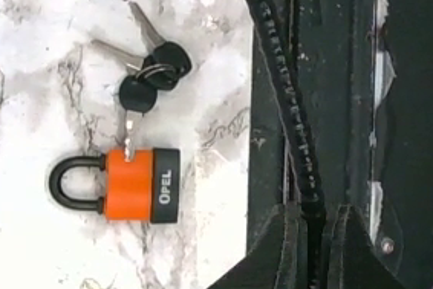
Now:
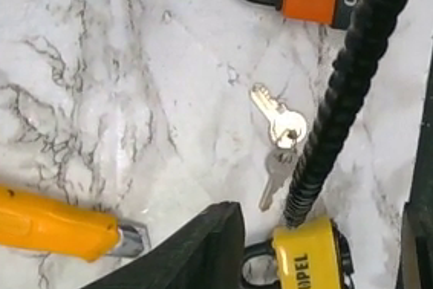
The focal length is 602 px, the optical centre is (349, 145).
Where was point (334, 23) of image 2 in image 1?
[153, 219]
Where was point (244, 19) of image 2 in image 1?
[69, 224]
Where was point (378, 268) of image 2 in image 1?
out of view
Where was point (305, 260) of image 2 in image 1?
out of view
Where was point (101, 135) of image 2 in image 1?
out of view
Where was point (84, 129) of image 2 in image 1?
out of view
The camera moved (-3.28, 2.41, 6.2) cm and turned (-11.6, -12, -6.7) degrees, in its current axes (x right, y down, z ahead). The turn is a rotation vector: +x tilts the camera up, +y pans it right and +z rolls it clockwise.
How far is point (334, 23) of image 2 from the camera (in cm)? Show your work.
Same point in image 1: (153, 219)
Lens distortion: small
With the camera's turn undone = (153, 219) rotated by (11.6, 12, 6.7) degrees = (286, 81)
Disparity in y = 81 - 23 = 58 px
Pixels from centre = 81 - 145 = -64 px
Depth = (focal length × move down - pixels from centre × move ahead) / disparity = (602 × 2.41 - (-64) × 6.2) / 58 = (1450.82 - (-396.8)) / 58 = 1847.62 / 58 = 31.9 cm
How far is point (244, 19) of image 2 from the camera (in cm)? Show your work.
Same point in image 1: (69, 224)
Lens distortion: small
With the camera's turn undone = (69, 224) rotated by (11.6, 12, 6.7) degrees = (211, 76)
Disparity in y = 76 - 19 = 57 px
Pixels from centre = 76 - 145 = -69 px
Depth = (focal length × move down - pixels from centre × move ahead) / disparity = (602 × 2.41 - (-69) × 6.2) / 57 = (1450.82 - (-427.8)) / 57 = 1878.62 / 57 = 33.0 cm
